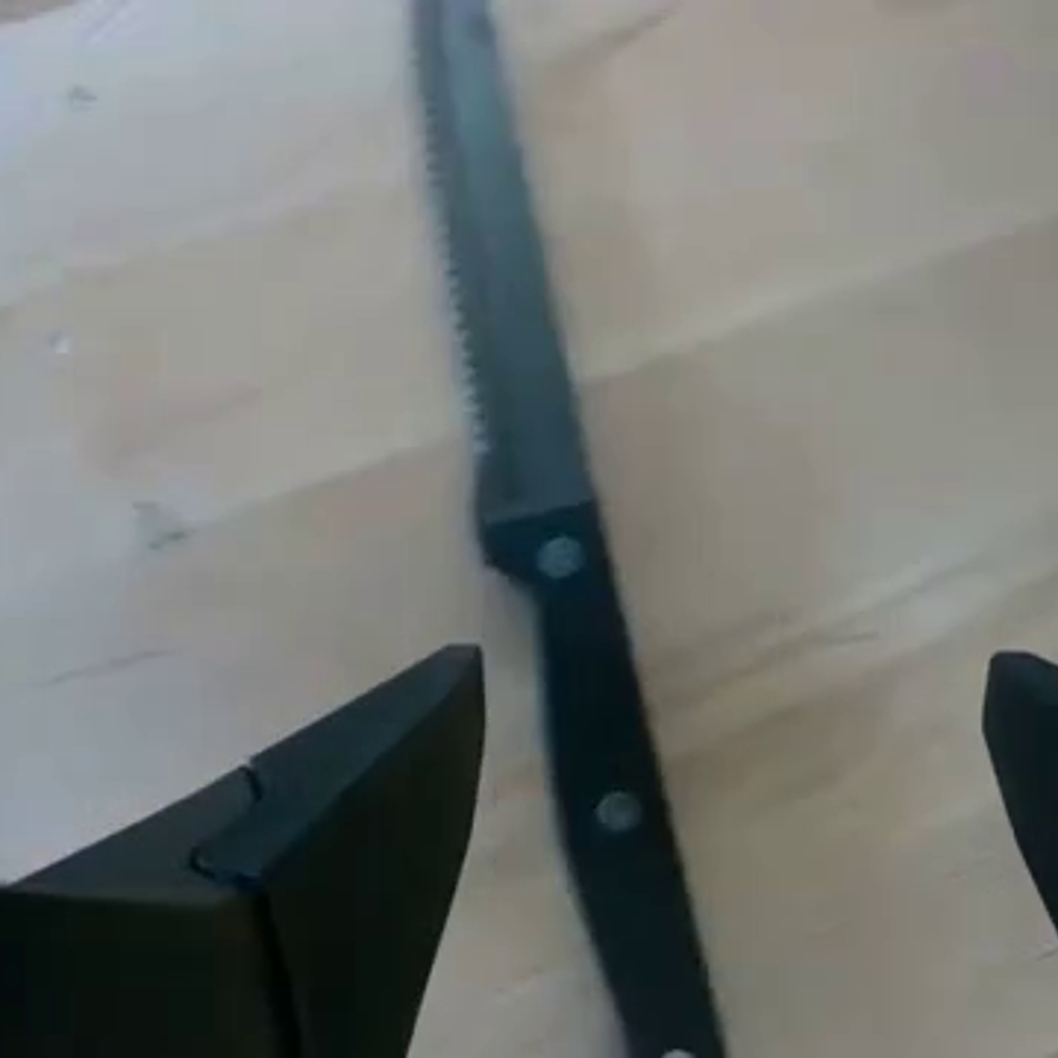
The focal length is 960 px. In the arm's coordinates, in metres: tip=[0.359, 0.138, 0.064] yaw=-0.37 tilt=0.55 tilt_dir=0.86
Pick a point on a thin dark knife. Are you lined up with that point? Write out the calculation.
Thin dark knife: at (577, 662)
Spot straight below the gripper: (654, 702)
Gap right in the image ~ -0.012 m
Gap up in the image ~ 0.007 m
Image right, in the arm's axes = (cos(yaw), sin(yaw)) = (cos(-0.37), sin(-0.37)) = (0.932, -0.362)
Image up, in the arm's axes = (-sin(yaw), cos(yaw)) = (0.362, 0.932)
Move = gap right * image right + gap up * image up = -0.012 * (0.932, -0.362) + 0.007 * (0.362, 0.932) = (-0.009, 0.011) m
New position = tip + move = (0.359, 0.138) + (-0.009, 0.011) = (0.350, 0.149) m
Distance to move = sqrt((-0.009)**2 + 0.011**2) = 0.014 m
Lined up (within 0.02 m)? 0.014 < 0.02, so yes
